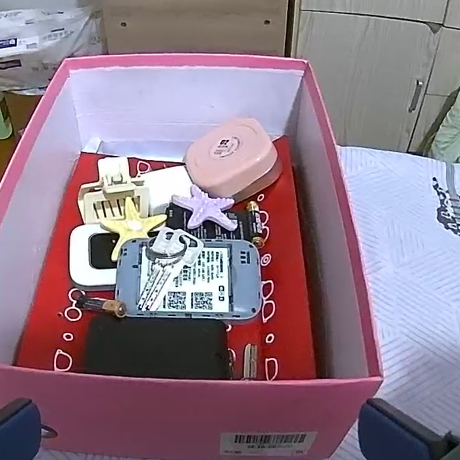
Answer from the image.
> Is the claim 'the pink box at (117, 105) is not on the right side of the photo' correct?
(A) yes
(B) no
A
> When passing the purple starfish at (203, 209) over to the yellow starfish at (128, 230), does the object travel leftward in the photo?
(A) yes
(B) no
A
